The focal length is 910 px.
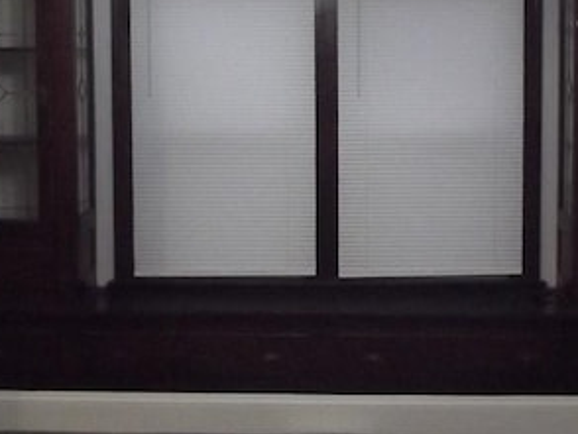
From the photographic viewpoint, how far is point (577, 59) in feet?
12.2

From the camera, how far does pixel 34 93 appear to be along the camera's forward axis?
12.8ft

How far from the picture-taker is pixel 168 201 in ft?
14.0

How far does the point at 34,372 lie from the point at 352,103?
181 centimetres

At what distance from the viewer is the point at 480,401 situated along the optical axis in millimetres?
3882

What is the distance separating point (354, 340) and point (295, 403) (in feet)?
1.20

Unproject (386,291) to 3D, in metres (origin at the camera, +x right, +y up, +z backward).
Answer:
(0.45, -0.34, -4.21)

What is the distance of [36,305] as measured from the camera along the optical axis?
3.94 m

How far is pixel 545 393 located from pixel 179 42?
2217mm

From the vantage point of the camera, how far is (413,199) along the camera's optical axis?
422cm

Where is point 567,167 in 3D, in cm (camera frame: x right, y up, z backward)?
(120, 21, -391)

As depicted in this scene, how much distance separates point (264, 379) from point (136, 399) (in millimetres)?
546

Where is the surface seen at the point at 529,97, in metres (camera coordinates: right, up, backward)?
(1.09, 0.54, -4.07)

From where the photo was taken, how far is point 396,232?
424 centimetres

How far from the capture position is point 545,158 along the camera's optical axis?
13.5 ft

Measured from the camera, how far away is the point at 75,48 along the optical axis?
3.84 meters

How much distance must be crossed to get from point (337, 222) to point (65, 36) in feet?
4.82

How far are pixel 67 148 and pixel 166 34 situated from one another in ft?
2.36
